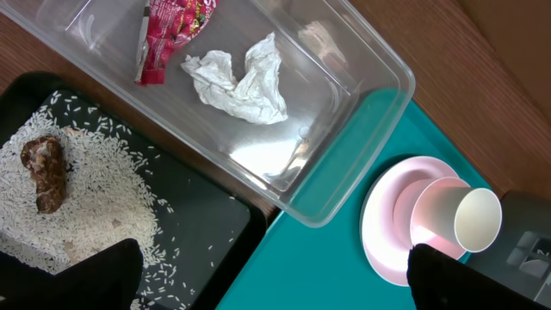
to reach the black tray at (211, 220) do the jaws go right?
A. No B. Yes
A. No
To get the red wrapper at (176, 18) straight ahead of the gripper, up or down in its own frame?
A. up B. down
A. up
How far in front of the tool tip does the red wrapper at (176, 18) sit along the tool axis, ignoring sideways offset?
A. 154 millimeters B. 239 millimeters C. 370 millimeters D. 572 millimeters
B. 239 millimeters
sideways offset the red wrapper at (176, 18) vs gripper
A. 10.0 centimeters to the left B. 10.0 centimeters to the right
A. 10.0 centimeters to the left
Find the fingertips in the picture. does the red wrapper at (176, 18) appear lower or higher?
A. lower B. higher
B. higher
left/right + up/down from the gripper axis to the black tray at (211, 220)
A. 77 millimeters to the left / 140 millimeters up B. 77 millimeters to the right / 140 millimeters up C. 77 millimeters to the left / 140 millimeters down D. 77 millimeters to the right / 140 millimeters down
C. 77 millimeters to the left / 140 millimeters down
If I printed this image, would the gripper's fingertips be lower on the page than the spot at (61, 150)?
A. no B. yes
B. yes
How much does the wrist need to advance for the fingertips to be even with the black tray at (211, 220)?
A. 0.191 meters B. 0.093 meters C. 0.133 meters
A. 0.191 meters
